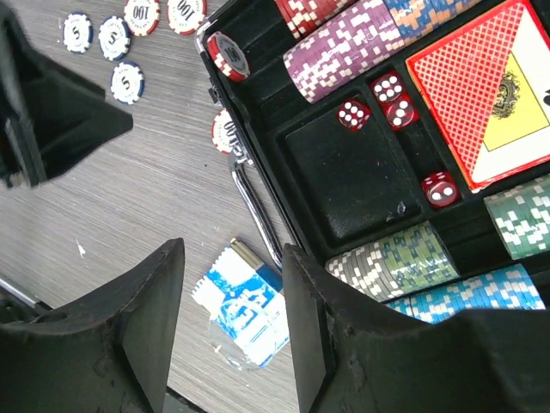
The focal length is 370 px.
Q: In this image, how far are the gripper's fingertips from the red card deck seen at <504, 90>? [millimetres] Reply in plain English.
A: Measured from the fingertips, the red card deck seen at <504, 90> is 187 millimeters away.
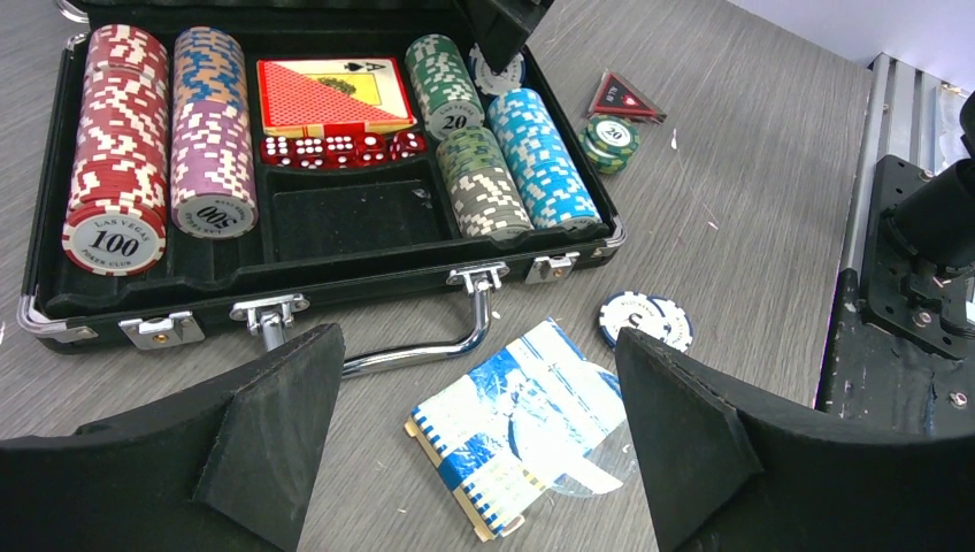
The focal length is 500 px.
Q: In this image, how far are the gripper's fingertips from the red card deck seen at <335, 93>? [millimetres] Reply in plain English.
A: Measured from the fingertips, the red card deck seen at <335, 93> is 238 millimeters away.
